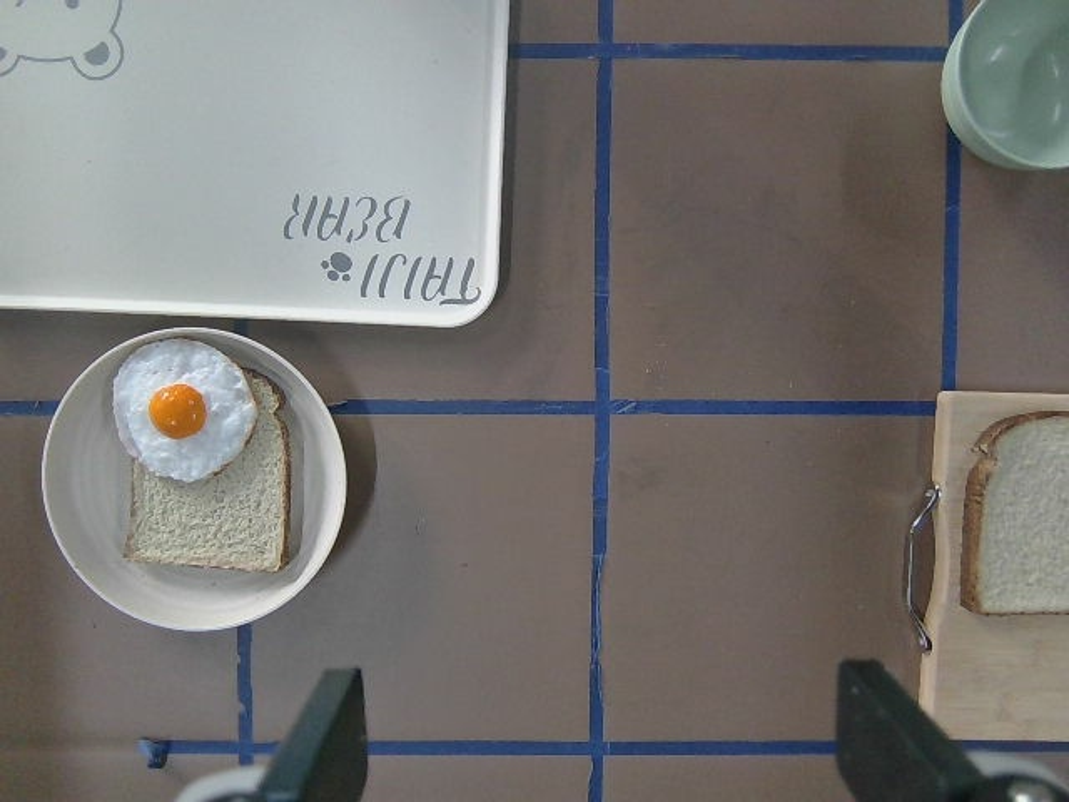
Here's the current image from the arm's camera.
Query: Does the left side of the frame lie nearer to the egg located at x=184, y=405 than the right side does?
(A) yes
(B) no
Result: (A) yes
Query: Would the centre of the photo get closer to the egg located at x=184, y=405 if the egg located at x=184, y=405 were nudged slightly leftward?
(A) yes
(B) no
Result: (B) no
Query: Would it be a mistake to say the egg located at x=184, y=405 is smaller than the plate located at x=84, y=463?
(A) no
(B) yes
Result: (A) no
Query: With a close-up lens at one fixed working distance, which of the egg located at x=184, y=405 or the plate located at x=84, y=463 would take less scanning to image completely?
(A) the egg
(B) the plate
Result: (A) the egg
